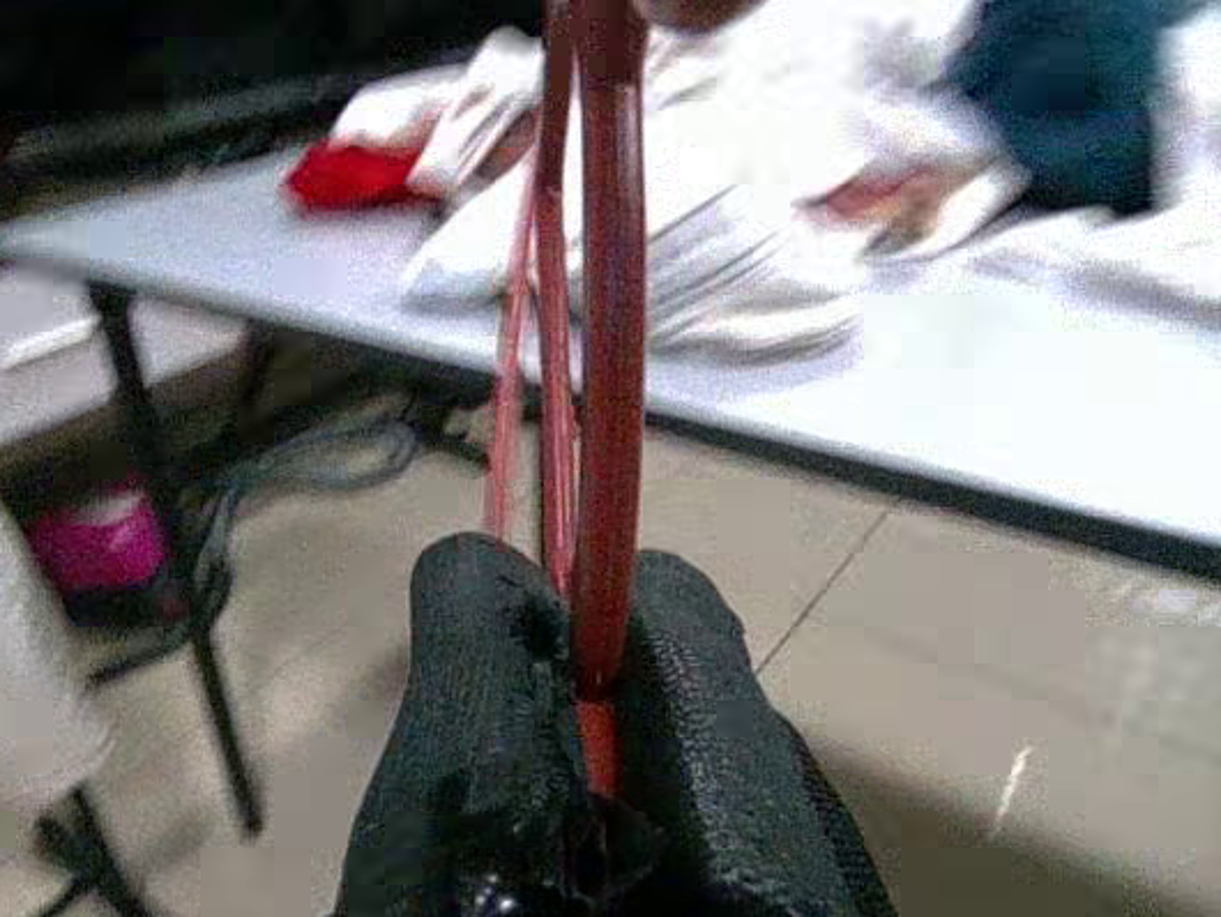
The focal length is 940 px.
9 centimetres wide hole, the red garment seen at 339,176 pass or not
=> yes
